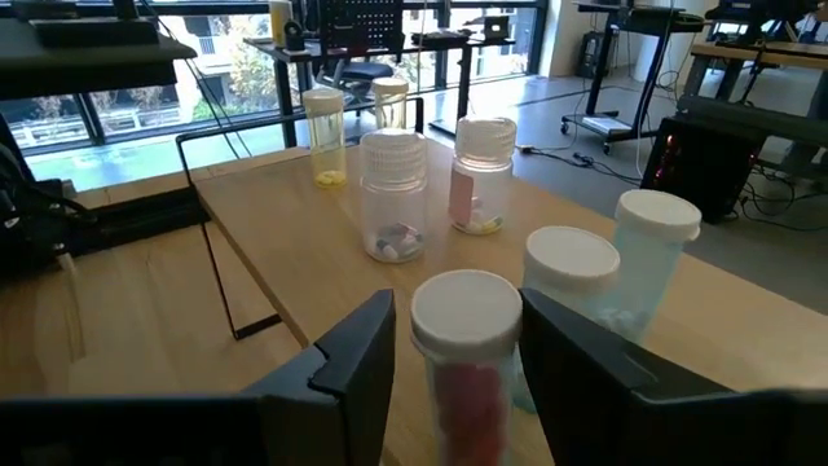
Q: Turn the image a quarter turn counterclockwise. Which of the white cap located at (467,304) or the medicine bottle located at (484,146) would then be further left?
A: The medicine bottle.
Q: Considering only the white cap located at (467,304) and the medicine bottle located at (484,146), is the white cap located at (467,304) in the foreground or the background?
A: The foreground.
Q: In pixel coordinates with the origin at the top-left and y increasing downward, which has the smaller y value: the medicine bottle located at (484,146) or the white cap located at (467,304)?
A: The medicine bottle.
